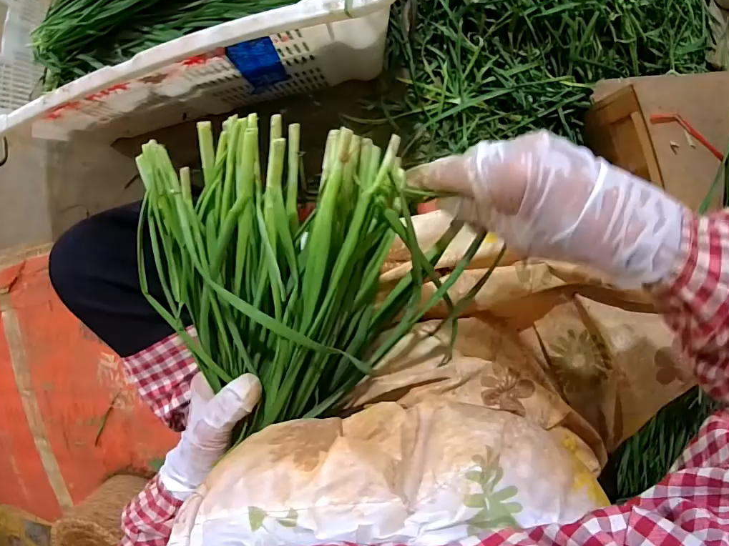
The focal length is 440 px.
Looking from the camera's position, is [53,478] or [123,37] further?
[53,478]

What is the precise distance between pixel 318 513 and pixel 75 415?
95.9 centimetres

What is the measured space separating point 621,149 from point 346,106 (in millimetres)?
467

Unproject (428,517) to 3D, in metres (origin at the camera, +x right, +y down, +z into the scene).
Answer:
(0.031, 0.115, 0.182)

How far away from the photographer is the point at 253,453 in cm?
23.6

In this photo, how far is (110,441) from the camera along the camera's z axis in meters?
0.829

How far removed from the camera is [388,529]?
0.178 metres

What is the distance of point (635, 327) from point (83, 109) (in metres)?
0.736

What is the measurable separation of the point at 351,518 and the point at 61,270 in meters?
0.364

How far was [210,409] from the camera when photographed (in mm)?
278

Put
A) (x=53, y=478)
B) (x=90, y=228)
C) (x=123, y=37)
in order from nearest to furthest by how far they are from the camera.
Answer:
1. (x=90, y=228)
2. (x=123, y=37)
3. (x=53, y=478)

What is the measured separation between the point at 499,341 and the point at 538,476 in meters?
0.175

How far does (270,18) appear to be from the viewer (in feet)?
1.282

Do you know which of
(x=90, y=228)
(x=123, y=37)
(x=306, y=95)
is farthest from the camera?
(x=306, y=95)

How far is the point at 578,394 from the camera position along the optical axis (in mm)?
390

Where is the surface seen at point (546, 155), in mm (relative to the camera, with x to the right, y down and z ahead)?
(92, -60, 203)

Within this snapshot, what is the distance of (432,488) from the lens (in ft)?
0.656

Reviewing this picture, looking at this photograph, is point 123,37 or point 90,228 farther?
point 123,37

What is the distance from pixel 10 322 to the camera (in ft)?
2.743

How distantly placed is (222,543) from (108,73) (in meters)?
0.492

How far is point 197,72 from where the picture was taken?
0.514 metres

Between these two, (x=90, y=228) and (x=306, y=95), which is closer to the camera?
(x=90, y=228)

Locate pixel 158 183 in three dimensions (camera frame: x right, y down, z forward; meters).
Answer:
(-0.131, -0.058, 0.253)
